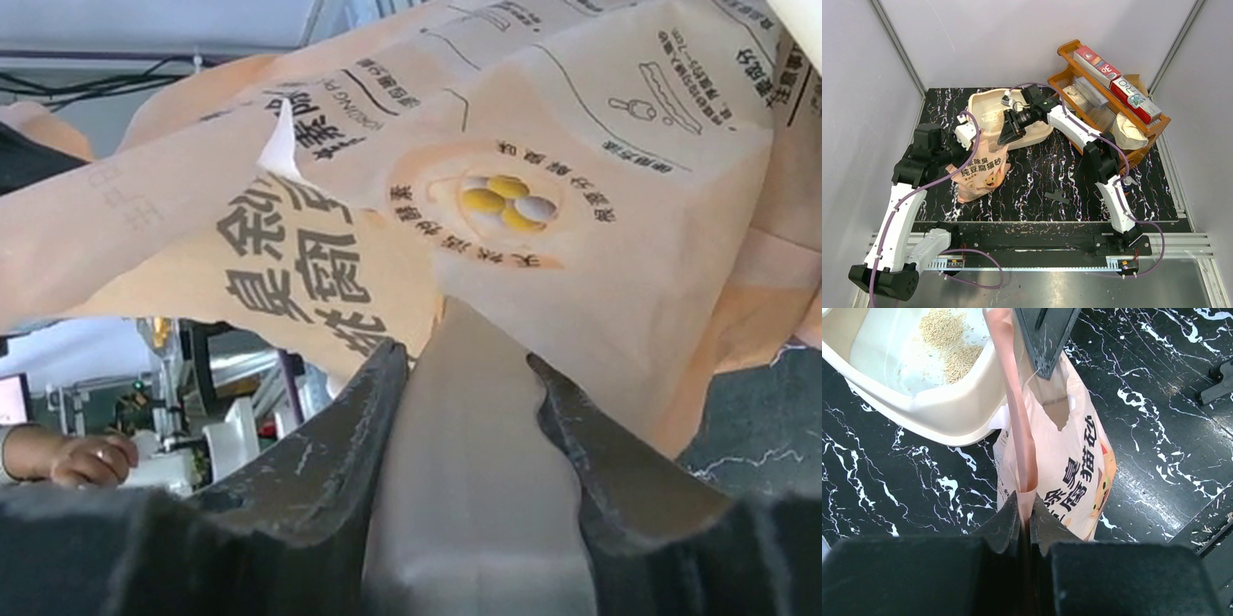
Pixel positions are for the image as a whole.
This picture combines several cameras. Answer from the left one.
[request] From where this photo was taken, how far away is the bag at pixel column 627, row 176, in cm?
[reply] ~16.8 centimetres
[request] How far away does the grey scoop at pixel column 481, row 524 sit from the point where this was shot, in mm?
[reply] ~83 millimetres
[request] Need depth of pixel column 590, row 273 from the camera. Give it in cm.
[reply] ~15.7 centimetres
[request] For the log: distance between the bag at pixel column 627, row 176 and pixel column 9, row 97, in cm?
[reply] ~75.4 centimetres
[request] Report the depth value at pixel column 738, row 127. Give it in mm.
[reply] ~186 millimetres
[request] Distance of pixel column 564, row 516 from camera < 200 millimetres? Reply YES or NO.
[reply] YES
